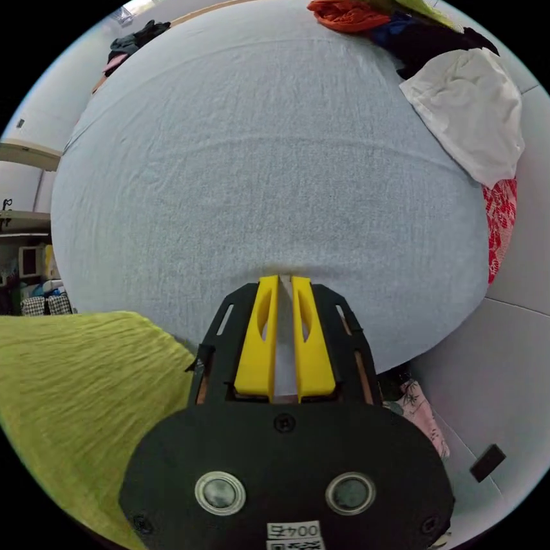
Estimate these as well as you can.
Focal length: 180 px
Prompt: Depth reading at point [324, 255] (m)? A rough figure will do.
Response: About 0.24 meters from the camera.

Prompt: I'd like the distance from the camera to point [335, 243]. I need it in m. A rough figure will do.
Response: It's 0.23 meters away.

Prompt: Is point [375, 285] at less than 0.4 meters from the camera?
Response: Yes

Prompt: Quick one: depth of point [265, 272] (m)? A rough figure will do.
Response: 0.24 meters or so.

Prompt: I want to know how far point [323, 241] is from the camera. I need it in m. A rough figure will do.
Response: I'd estimate 0.23 meters.

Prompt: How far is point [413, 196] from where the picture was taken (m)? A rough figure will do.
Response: That's 0.22 meters.

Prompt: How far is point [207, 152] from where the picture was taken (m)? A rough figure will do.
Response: 0.24 meters, roughly.

